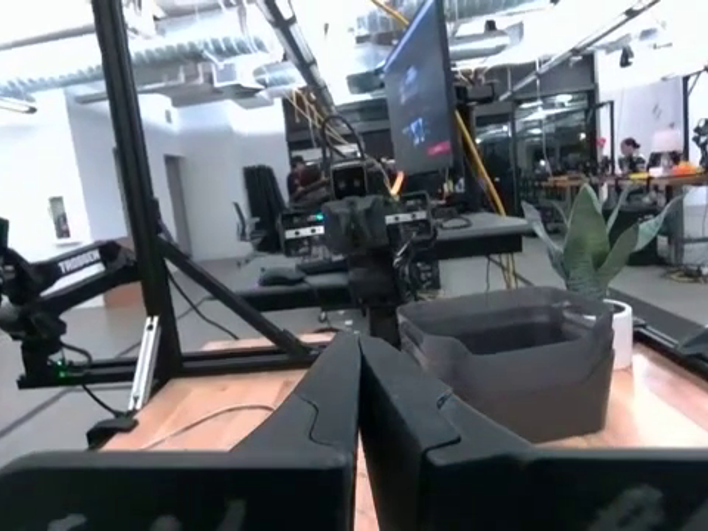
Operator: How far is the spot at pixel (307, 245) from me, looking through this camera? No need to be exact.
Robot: The camera is 65 cm from the spot at pixel (307, 245).
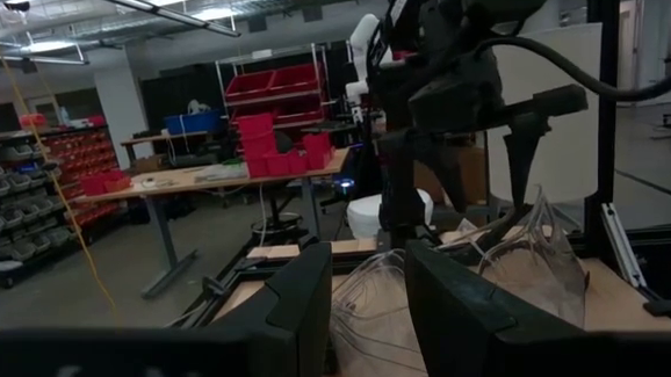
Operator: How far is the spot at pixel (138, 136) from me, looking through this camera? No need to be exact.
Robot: The camera is 493 cm from the spot at pixel (138, 136).
